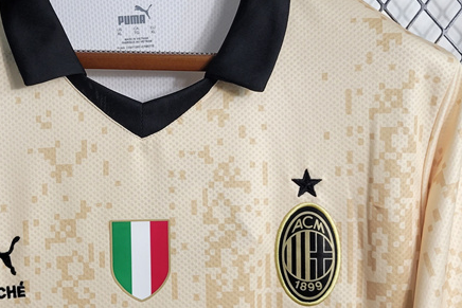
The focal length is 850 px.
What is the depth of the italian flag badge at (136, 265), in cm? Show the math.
Edges: (140, 220), (140, 299)
Physical span ≈ 6.7 cm
Span in pixels = 299 - 220 = 79 px
Depth = focal length × physical span / span in pixels = 850 × 6.7 / 79 = 72.1 cm
